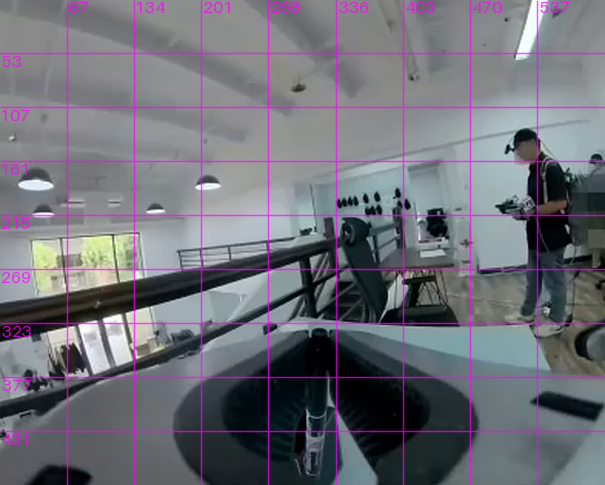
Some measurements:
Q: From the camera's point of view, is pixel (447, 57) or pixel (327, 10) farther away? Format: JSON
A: {"answer": "pixel (447, 57)"}
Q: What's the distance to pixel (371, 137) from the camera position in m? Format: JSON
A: {"answer_m": 4.04}
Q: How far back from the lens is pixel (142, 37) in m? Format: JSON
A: {"answer_m": 2.00}
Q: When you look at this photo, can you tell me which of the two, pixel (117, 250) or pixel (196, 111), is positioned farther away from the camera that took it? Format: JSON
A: {"answer": "pixel (117, 250)"}
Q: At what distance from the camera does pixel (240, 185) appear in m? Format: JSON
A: {"answer_m": 5.87}
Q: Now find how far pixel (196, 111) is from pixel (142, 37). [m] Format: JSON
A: {"answer_m": 2.07}
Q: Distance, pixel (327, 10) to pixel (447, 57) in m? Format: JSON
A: {"answer_m": 2.23}
